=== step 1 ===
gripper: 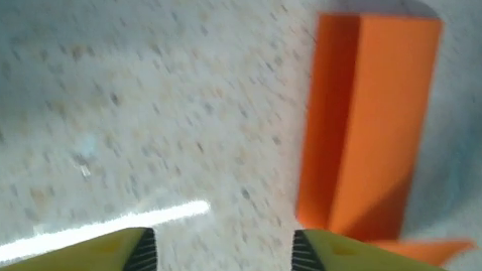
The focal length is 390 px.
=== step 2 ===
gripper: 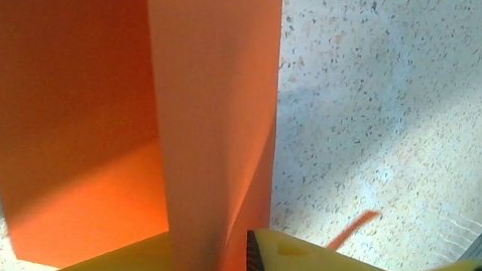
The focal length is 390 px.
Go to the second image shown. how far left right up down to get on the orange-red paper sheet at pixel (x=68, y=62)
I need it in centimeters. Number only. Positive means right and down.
[-3.6, -4.0]

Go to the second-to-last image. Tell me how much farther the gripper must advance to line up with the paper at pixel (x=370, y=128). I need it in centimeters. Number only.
9.1

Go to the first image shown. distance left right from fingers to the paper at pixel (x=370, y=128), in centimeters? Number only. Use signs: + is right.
6.8

